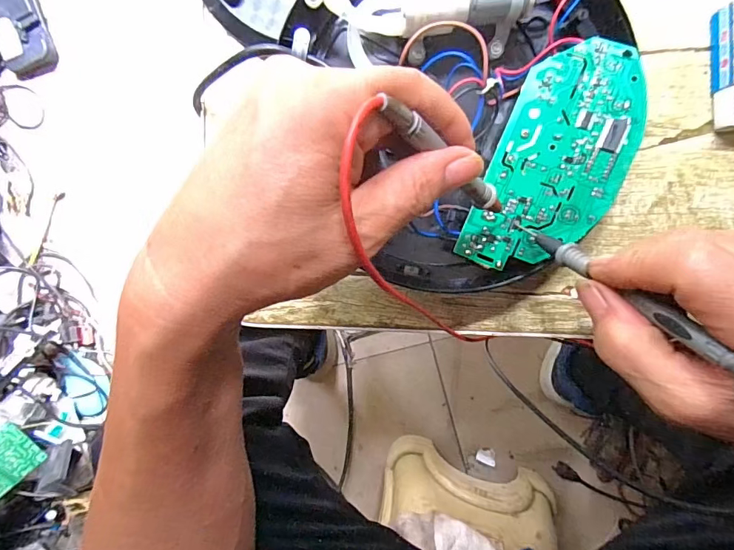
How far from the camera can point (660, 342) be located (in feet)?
0.652

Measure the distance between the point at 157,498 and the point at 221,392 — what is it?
0.181 feet

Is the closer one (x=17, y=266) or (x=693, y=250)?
(x=693, y=250)

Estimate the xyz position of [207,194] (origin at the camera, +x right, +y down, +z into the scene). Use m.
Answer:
(-0.054, -0.027, 0.148)

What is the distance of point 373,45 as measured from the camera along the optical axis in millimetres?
290

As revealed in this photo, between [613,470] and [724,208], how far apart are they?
0.627 meters

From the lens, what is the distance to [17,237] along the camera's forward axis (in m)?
0.840

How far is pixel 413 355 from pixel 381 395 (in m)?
0.097

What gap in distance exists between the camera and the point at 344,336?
0.798 metres

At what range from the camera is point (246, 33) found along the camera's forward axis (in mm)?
319

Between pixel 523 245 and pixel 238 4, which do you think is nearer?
pixel 523 245

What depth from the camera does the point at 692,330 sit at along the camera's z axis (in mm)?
185

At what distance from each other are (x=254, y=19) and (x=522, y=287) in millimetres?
268

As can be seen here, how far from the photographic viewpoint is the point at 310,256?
158 mm

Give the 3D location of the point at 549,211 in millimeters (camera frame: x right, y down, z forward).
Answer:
(110, -38, 272)

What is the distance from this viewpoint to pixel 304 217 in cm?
15.0

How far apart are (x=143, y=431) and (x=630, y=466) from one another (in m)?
0.829

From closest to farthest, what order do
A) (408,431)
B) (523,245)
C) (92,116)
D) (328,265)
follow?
(328,265) → (523,245) → (408,431) → (92,116)

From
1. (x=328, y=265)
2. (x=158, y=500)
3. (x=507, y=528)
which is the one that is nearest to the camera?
(x=328, y=265)

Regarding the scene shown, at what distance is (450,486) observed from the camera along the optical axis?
2.250 feet

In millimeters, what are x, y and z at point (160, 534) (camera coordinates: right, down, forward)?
(-99, 125, 205)

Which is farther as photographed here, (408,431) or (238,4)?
(408,431)

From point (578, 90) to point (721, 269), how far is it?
0.479 ft
